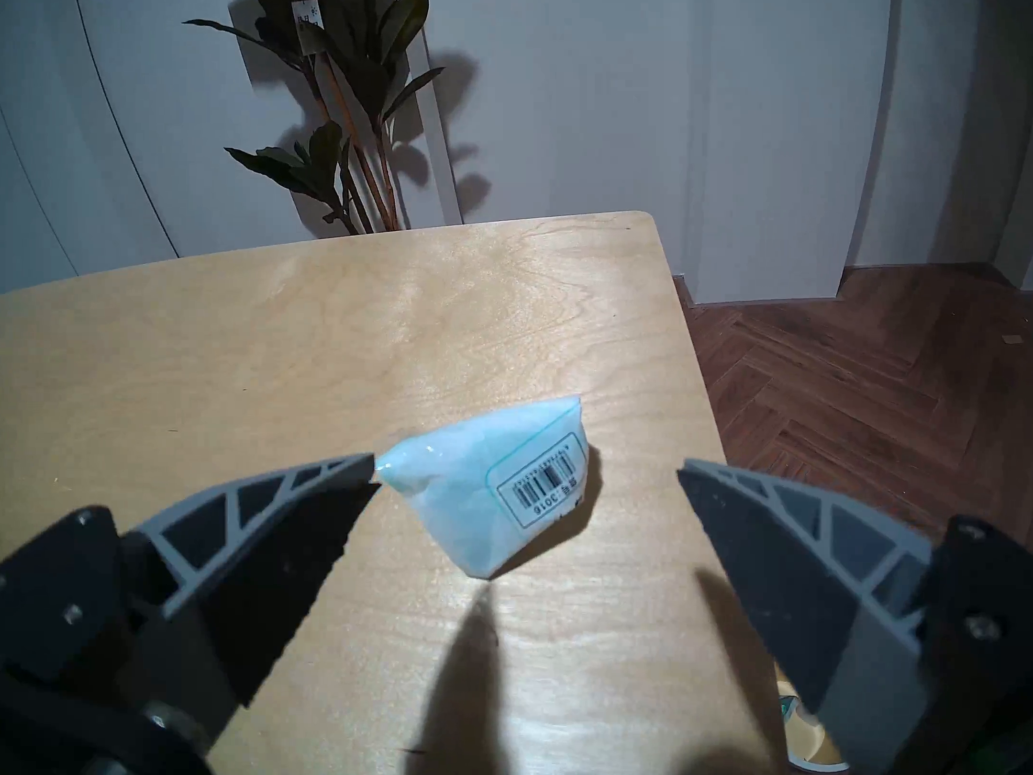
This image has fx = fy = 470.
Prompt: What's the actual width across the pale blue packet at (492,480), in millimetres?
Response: 52mm

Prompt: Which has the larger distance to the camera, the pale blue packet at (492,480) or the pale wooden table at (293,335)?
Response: the pale wooden table

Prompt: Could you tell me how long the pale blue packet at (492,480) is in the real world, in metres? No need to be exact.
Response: 0.08m

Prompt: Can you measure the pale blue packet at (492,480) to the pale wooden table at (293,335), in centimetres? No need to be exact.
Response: 24cm

